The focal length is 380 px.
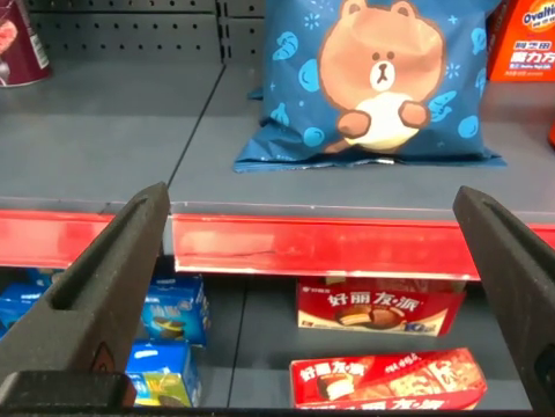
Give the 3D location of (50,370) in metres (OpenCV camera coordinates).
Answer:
(-0.037, 0.026, 0.063)

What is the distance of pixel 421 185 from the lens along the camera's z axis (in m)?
0.265

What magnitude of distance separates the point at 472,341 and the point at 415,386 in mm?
172

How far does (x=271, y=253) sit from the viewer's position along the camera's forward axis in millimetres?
256

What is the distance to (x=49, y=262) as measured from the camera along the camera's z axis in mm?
271

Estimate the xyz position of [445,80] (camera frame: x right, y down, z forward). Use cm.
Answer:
(11.2, -8.5, 24.8)

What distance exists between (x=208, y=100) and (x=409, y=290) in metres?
0.360

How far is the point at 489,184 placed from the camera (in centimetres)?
26.5

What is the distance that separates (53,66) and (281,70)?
0.361 metres

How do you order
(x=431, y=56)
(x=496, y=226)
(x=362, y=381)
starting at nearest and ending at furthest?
1. (x=496, y=226)
2. (x=431, y=56)
3. (x=362, y=381)

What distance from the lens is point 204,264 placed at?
263mm

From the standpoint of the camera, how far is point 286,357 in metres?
0.545

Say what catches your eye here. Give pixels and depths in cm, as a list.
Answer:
- blue bear-printed bag [371,81]: 24.8 cm
- red shelf lip [324,243]: 25.1 cm

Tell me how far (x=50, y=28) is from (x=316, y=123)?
41.4 centimetres

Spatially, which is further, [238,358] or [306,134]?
[238,358]

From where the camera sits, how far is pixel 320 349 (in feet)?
1.810

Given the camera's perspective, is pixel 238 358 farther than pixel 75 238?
Yes

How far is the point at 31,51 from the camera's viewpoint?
425mm
